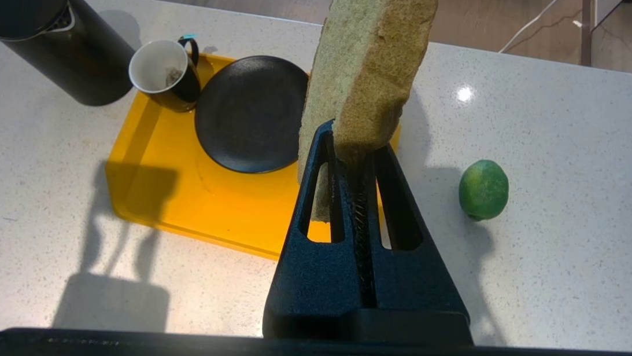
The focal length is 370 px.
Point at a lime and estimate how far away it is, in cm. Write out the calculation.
Position in the image: (483, 189)
Edge pixels: (483, 159), (483, 220)
Span in pixels = 220 − 159 = 61 px
Physical span ≈ 8.3 cm
Depth = focal length × physical span ÷ span in pixels = 370 × 8.3 ÷ 61 = 50.3 cm
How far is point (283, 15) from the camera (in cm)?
166.7
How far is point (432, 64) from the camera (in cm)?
64.1
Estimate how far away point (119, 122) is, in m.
0.636
